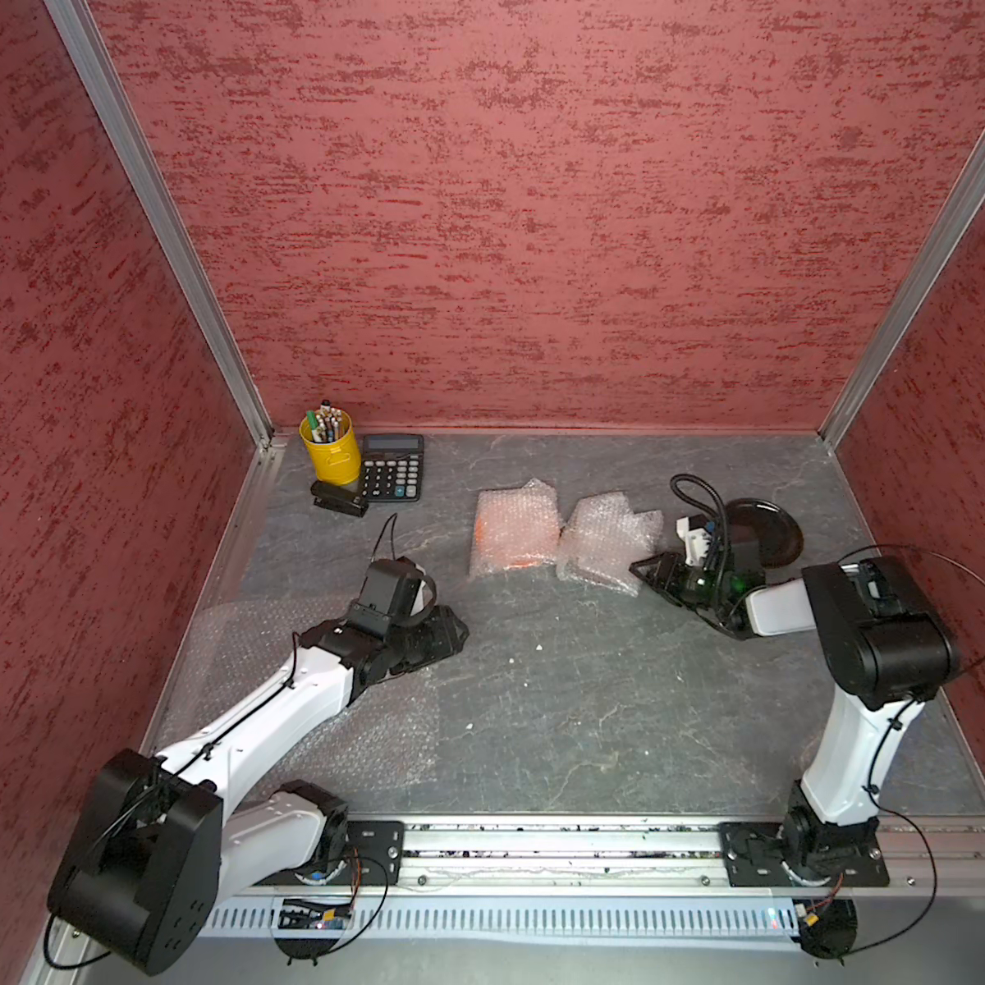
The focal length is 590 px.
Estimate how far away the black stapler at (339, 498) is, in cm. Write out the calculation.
Edge pixels: (309, 491), (369, 506)
Real span ≈ 11.9 cm
Span in pixels = √((369 - 309)² + (506 - 491)²) = 62 px
Depth = focal length · real span / span in pixels = 590 · 11.9 / 62 = 113.2 cm
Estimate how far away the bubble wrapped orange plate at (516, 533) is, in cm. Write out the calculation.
Edge pixels: (516, 486), (516, 580)
Real span ≈ 17.3 cm
Span in pixels = 580 - 486 = 94 px
Depth = focal length · real span / span in pixels = 590 · 17.3 / 94 = 108.6 cm
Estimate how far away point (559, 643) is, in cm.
94.4
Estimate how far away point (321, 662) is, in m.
0.582
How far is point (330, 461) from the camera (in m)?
1.081
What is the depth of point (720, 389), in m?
1.182
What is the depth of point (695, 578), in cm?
90.0
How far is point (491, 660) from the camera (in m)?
0.922
